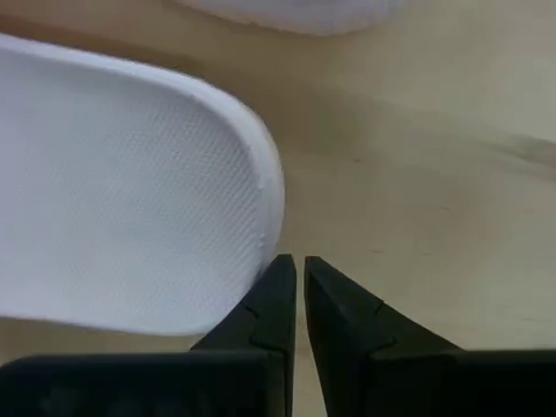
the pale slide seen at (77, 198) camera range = 127mm
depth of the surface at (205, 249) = 127mm
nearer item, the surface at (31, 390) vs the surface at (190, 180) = the surface at (31, 390)
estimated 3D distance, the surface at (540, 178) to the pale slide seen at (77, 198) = 151mm
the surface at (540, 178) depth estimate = 118mm
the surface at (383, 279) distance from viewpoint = 129mm
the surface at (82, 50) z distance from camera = 121mm
